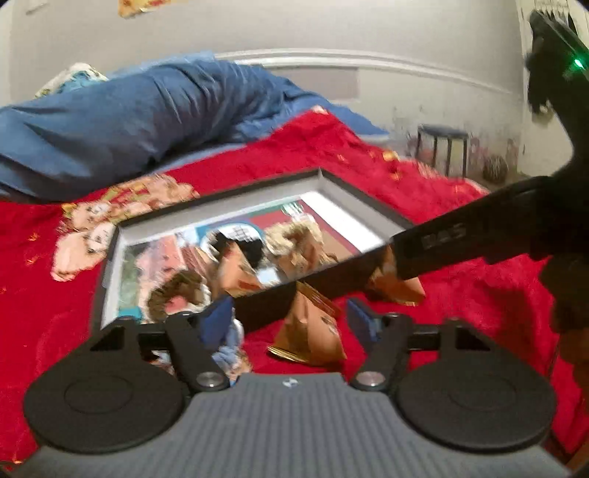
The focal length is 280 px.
Depth order question: does the spot at <115, 142> come after the spot at <497, 144> going away from the camera? Return a boolean. -> False
Is a red blanket visible? Return a boolean. -> True
Point to the black box. -> <265, 312>
